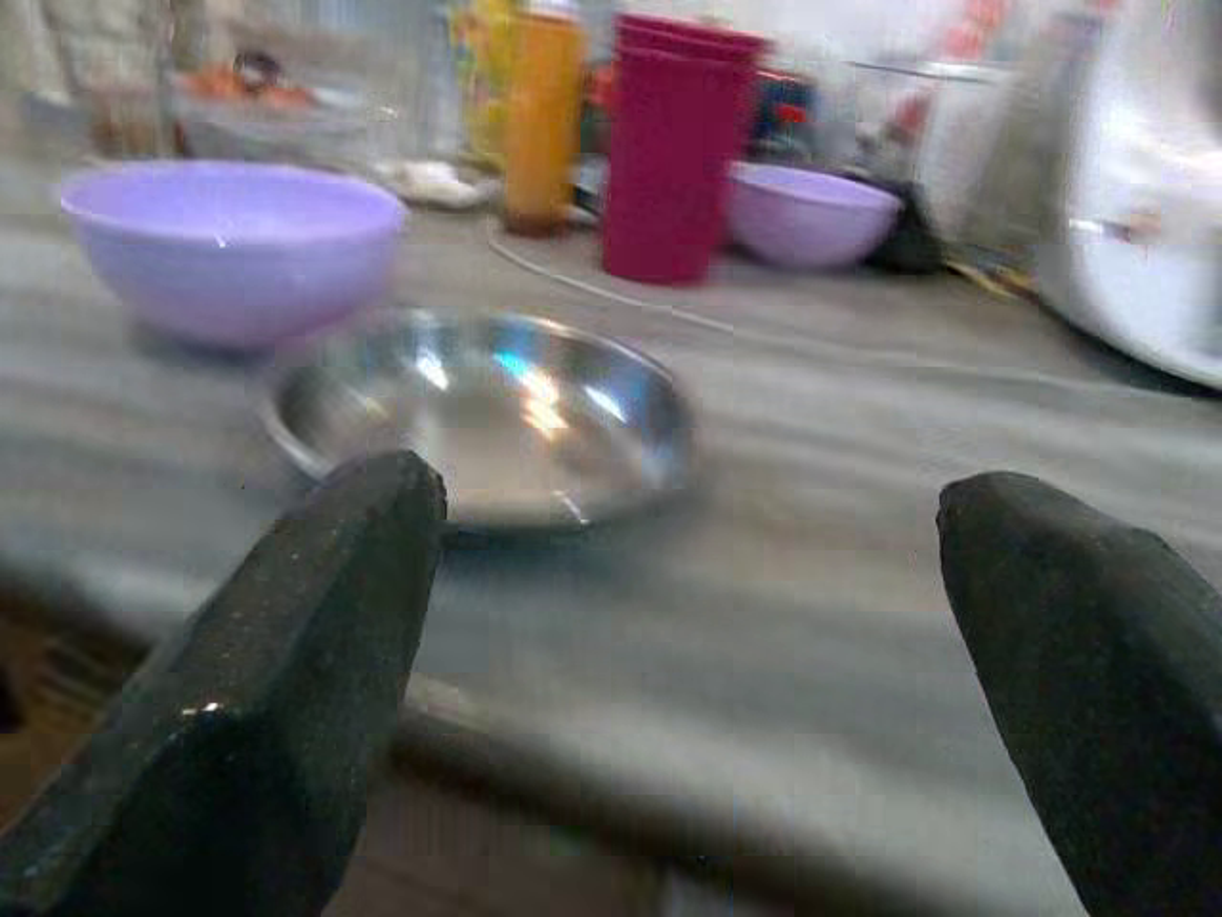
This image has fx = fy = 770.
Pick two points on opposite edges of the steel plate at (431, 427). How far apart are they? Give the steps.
True span ≈ 14.4 cm
Endpoints: (266, 427), (694, 427)
Span in pixels = 694 - 266 = 428 px
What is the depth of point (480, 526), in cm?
21.9
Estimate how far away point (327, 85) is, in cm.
75.8
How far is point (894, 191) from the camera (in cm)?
64.9
